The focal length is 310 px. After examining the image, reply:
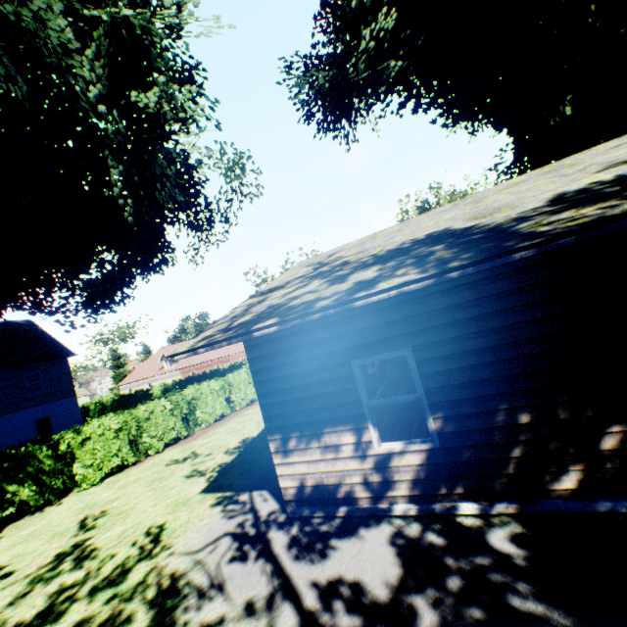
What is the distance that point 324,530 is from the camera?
536 centimetres

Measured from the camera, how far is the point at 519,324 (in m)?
4.39

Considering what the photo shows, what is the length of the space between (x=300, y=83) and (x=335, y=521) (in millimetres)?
15753

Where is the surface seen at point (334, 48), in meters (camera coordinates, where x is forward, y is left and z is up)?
(14.16, -0.95, 11.97)

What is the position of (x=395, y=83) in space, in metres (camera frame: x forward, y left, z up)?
(15.77, -4.11, 11.55)

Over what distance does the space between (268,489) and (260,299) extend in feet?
14.9

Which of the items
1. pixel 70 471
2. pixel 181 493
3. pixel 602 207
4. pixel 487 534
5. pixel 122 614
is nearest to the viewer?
pixel 602 207

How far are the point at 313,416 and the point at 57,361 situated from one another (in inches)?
1125

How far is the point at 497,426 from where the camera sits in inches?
180

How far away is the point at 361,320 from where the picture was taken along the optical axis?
17.3 feet

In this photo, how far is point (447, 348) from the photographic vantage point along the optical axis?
4.78m

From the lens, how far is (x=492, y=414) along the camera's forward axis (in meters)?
4.59

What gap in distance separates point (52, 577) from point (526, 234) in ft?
33.3

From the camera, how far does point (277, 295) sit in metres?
6.48

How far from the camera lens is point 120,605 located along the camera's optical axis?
16.1 ft

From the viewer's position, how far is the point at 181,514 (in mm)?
7406

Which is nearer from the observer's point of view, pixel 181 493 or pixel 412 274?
pixel 412 274

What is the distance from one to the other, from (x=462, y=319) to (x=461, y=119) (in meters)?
15.7

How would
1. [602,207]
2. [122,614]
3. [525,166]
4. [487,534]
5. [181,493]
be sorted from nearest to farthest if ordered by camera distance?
[602,207] < [487,534] < [122,614] < [181,493] < [525,166]

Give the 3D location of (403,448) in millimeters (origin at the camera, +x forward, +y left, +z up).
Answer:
(5109, -1461, -2195)

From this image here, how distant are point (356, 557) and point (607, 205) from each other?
17.9 feet

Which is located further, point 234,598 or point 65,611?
point 65,611

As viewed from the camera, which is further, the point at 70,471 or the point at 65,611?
the point at 70,471
